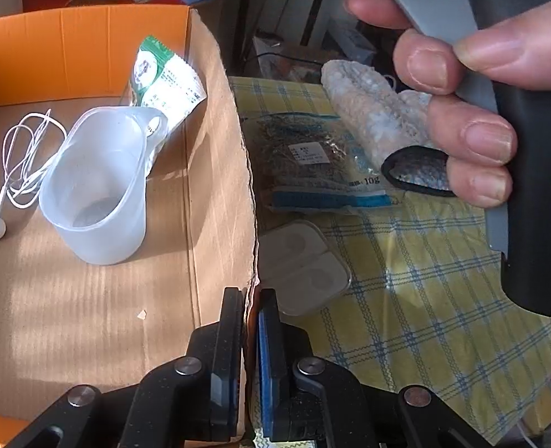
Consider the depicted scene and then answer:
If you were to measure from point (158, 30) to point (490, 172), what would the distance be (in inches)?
10.48

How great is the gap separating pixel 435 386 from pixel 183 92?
0.850ft

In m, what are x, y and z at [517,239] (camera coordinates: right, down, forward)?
(0.068, 0.005, 0.078)

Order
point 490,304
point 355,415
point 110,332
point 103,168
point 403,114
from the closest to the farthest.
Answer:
point 355,415, point 110,332, point 103,168, point 490,304, point 403,114

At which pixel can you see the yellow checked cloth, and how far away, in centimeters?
(433, 299), 23.9 centimeters

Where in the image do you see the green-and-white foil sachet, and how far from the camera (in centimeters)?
(163,76), 21.1 centimeters

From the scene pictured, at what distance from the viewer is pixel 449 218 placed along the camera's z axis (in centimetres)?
30.3

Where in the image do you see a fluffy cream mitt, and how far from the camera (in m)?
(377, 116), 0.294 m

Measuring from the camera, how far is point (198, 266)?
19.3 centimetres

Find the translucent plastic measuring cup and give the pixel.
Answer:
(102,198)

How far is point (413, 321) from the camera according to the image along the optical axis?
0.728ft

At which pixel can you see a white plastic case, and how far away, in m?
[300,264], 0.212 m

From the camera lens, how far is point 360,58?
0.86 meters

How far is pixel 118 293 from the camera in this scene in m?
0.18

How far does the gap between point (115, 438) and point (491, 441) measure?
0.25 meters

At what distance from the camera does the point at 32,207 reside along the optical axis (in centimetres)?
19.0

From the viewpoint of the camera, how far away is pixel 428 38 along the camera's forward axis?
7.1 cm

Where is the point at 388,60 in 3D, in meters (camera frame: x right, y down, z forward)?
(0.311, -0.432, 0.804)

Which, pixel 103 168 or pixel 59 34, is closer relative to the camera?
pixel 103 168

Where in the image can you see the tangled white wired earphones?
(20, 166)

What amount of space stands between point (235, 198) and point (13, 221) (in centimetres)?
16.4

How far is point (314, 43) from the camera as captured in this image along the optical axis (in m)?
1.05

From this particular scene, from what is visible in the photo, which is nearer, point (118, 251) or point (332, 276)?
point (118, 251)
